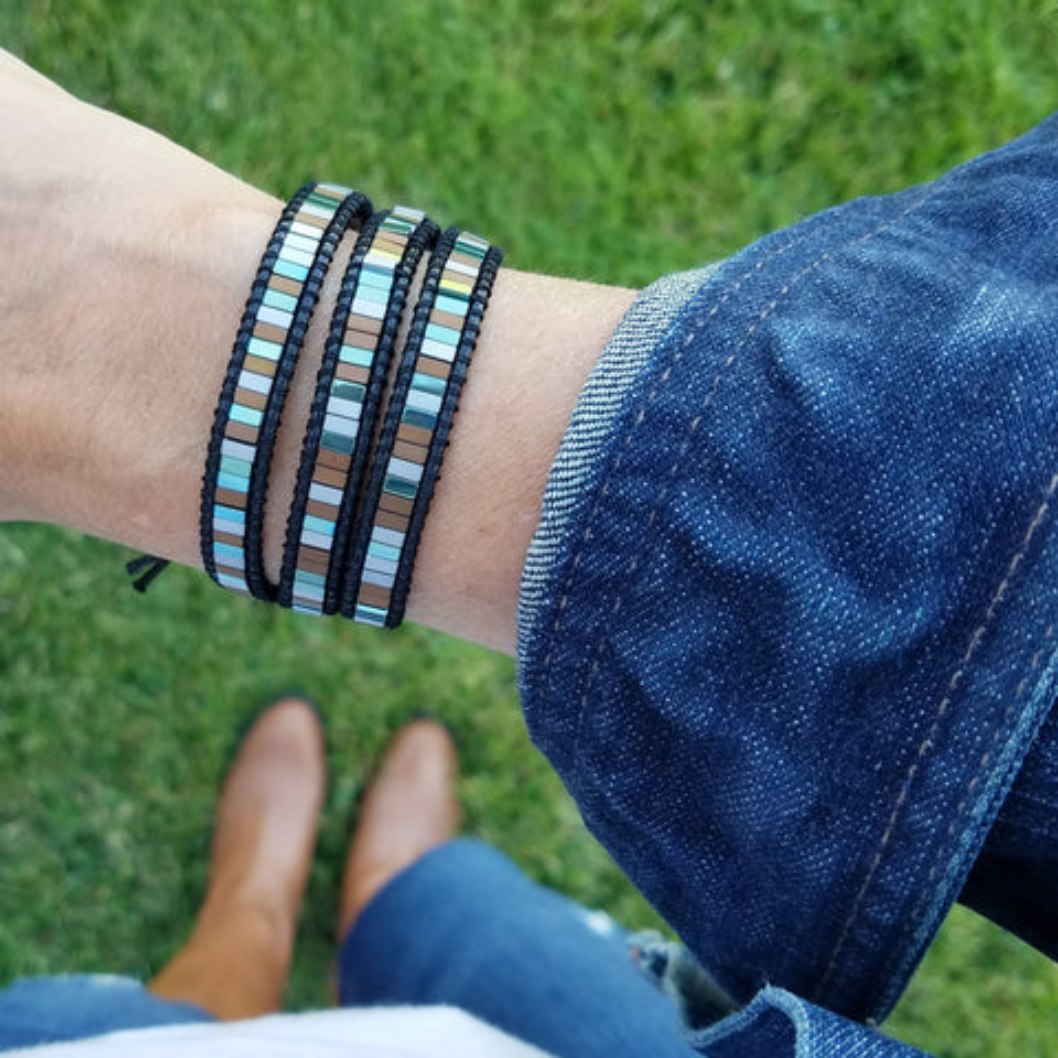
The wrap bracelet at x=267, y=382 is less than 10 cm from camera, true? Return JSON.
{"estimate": false}

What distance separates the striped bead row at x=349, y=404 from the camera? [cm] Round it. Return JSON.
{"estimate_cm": 23}

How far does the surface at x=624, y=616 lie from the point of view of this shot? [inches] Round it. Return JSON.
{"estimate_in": 9}

